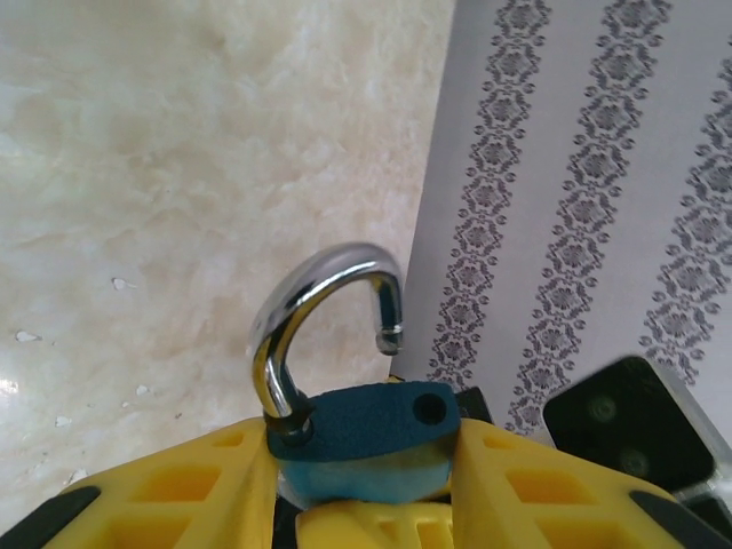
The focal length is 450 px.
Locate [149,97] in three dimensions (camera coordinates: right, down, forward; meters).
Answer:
(-0.112, -0.097, 0.239)

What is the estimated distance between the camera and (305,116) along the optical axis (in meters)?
0.359

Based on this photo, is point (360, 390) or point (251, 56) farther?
point (251, 56)

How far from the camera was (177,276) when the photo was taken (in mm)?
284

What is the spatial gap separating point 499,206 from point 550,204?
0.068 metres

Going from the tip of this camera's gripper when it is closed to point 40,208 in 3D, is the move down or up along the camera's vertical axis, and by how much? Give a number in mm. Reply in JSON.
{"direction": "up", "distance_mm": 66}

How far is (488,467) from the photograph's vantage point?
7.1 cm

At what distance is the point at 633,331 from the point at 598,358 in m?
0.056

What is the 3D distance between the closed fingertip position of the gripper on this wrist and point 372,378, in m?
0.533

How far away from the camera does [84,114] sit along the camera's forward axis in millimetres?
212

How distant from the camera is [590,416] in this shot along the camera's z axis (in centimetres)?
14.8

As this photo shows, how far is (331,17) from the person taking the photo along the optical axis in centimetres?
35.8

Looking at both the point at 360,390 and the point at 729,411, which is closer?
the point at 360,390

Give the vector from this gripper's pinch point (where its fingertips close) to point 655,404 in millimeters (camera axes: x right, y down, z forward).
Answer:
(89, 4, 40)

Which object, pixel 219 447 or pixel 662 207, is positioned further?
pixel 662 207

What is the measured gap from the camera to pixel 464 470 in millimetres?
77

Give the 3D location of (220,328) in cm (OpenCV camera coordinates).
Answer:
(-10.1, 3.7, 33.0)

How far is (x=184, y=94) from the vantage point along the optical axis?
0.846 ft

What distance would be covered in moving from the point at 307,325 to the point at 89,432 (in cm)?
21.4

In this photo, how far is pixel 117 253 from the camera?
0.244 meters

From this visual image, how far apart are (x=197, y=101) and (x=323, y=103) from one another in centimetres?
13.4

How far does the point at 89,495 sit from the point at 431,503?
3.15 inches

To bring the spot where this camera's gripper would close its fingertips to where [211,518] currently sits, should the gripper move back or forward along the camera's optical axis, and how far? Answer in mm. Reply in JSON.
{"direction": "back", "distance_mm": 36}

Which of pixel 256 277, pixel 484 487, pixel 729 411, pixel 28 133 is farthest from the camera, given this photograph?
pixel 729 411

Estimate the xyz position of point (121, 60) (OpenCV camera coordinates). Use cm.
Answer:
(-11.8, -10.9, 22.2)

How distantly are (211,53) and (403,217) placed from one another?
0.353m

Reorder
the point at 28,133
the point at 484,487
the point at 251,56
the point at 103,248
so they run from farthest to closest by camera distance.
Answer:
the point at 251,56 > the point at 103,248 > the point at 28,133 > the point at 484,487
